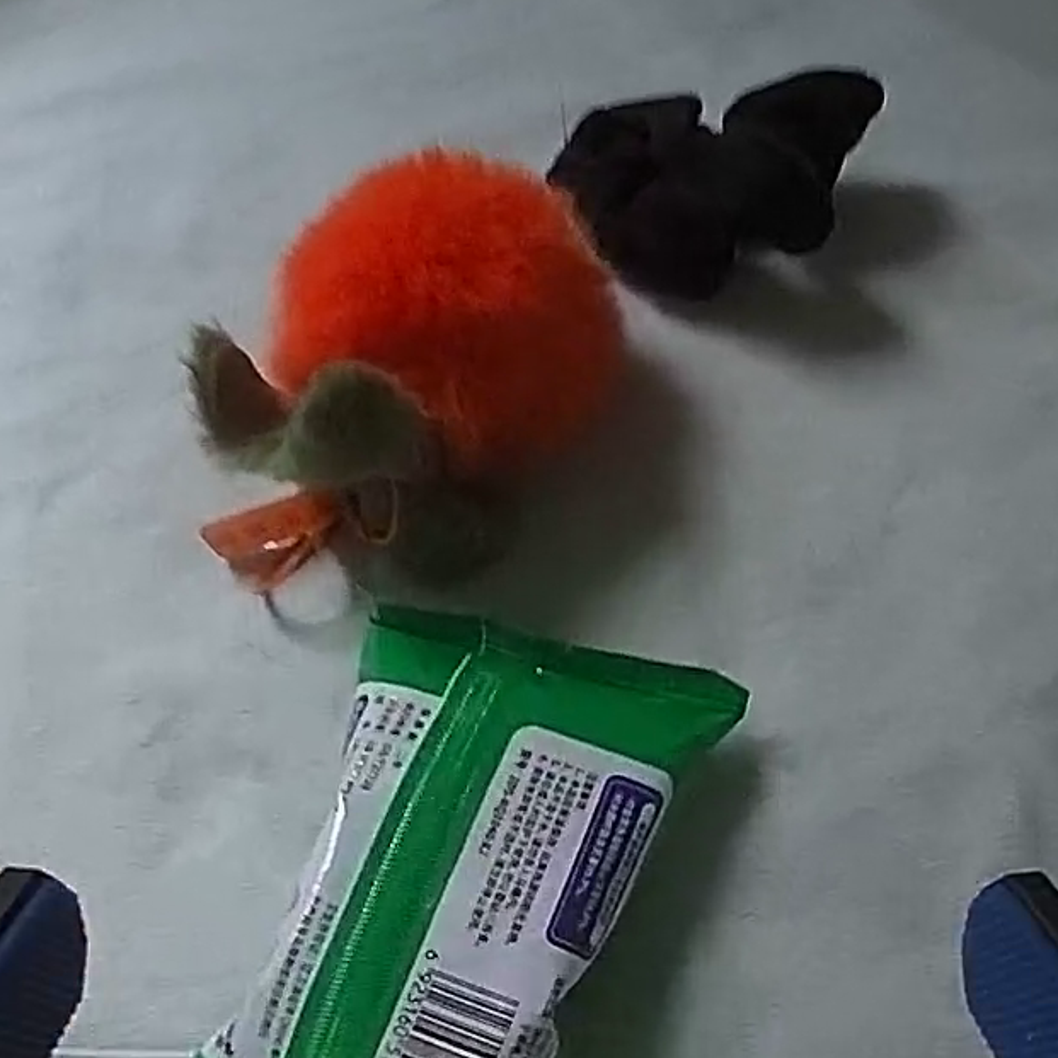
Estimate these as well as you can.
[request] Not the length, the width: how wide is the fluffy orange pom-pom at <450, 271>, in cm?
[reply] ~7 centimetres.
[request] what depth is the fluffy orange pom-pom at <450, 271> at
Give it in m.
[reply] ~0.18 metres.
